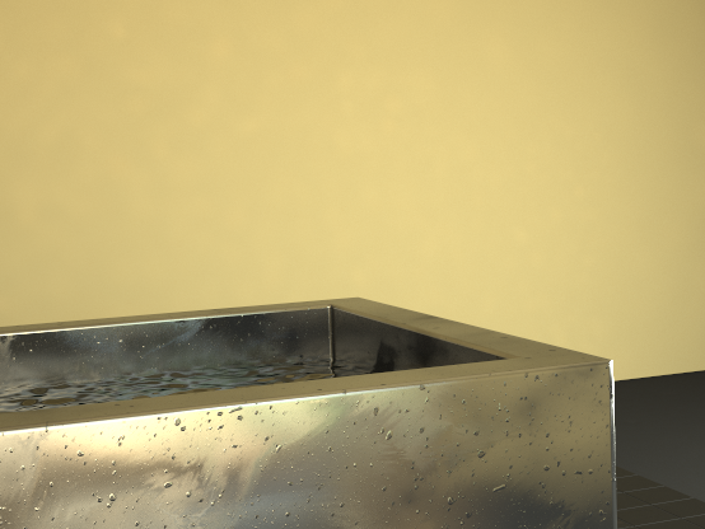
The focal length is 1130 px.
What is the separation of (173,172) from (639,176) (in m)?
2.21

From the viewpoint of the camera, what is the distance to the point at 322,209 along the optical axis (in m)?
4.87

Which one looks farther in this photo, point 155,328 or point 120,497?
point 155,328

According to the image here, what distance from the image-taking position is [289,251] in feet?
15.9

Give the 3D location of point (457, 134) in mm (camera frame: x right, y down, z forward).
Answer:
(469, -581, 5050)

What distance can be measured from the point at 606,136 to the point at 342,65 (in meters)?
1.33

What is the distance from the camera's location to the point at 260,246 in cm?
479

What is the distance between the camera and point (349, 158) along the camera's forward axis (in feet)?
16.1

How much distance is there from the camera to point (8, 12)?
14.5 feet

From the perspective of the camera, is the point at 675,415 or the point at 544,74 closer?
the point at 675,415

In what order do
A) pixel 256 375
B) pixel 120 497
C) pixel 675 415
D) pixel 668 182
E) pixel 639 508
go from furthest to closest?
pixel 668 182
pixel 675 415
pixel 639 508
pixel 256 375
pixel 120 497

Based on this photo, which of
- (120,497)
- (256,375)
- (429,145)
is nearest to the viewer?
(120,497)

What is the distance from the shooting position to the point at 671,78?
5.38 meters

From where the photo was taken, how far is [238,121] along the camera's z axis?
4.74 metres

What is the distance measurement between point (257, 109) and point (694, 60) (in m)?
2.17

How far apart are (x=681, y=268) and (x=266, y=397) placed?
444 centimetres

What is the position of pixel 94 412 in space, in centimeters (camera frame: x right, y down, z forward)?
(-30, 17, 132)

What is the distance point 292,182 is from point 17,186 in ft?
3.66

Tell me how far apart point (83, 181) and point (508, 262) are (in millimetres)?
1918

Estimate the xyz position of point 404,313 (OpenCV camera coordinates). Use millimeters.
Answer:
(99, 94, 2154)

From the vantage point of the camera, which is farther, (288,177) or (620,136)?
(620,136)

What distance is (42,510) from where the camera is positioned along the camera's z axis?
1275 millimetres

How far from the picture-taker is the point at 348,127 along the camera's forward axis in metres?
4.89
